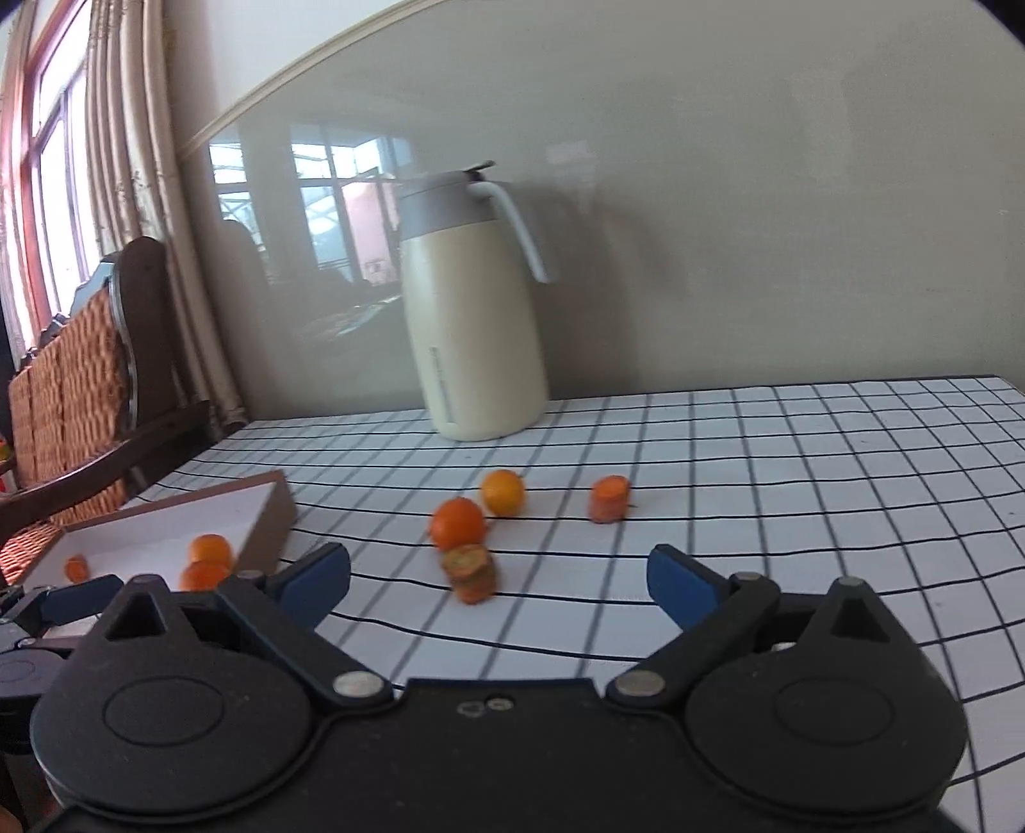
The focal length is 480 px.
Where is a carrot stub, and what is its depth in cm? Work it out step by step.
Location: (610, 496)
Endpoints: (609, 476), (609, 522)
Size in pixels = 522 - 476 = 46 px
True size ~ 3.1 cm
Distance from the camera = focal length * true size / size in pixels = 480 * 3.1 / 46 = 32.3 cm
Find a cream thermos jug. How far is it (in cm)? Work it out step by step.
Location: (471, 322)
Endpoints: (406, 317), (528, 293)
Size in pixels = sqrt((528 - 406)**2 + (317 - 293)**2) = 124 px
True size ~ 12.6 cm
Distance from the camera = focal length * true size / size in pixels = 480 * 12.6 / 124 = 48.8 cm
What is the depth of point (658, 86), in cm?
39.7
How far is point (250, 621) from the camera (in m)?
0.068
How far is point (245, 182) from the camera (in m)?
0.627
